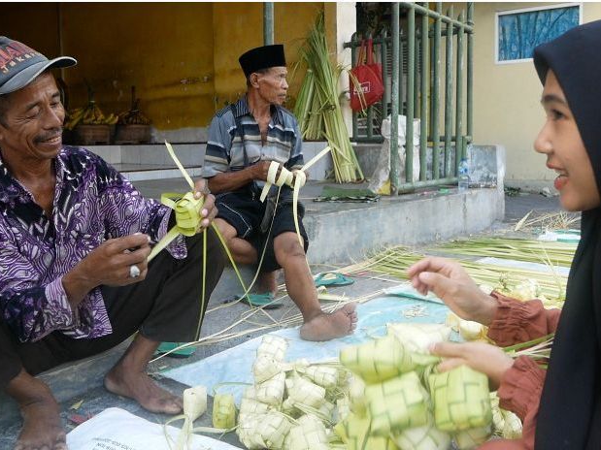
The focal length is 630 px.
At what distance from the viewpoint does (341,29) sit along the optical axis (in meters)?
6.61

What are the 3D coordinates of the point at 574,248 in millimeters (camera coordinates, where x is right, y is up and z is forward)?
(1943, -169, 4392)

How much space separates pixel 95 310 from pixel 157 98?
7.00 metres

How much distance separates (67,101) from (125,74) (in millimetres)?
1155

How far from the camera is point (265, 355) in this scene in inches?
80.9

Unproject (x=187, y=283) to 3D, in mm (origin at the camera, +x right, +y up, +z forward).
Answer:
(-412, -216, 2344)

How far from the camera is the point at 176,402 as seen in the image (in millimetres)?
2145

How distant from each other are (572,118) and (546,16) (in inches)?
322

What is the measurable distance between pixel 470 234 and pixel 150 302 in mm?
4094

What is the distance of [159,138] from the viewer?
345 inches

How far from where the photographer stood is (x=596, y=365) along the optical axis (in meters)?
1.25

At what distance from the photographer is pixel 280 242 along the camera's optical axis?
3054mm

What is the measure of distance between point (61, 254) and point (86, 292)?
0.33 m

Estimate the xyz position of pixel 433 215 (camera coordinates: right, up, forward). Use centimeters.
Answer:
(112, 8, 525)

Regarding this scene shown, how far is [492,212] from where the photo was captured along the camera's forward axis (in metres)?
6.30

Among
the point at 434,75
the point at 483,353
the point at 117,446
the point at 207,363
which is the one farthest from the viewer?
the point at 434,75

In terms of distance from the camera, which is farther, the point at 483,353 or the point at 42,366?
the point at 42,366

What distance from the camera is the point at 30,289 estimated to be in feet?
6.28

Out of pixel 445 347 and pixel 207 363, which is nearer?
pixel 445 347

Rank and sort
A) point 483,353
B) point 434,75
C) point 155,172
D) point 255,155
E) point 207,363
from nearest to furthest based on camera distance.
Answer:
point 483,353
point 207,363
point 255,155
point 434,75
point 155,172

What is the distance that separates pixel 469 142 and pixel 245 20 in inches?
120

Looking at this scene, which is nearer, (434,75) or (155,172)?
(434,75)

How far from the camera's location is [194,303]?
2.37 m
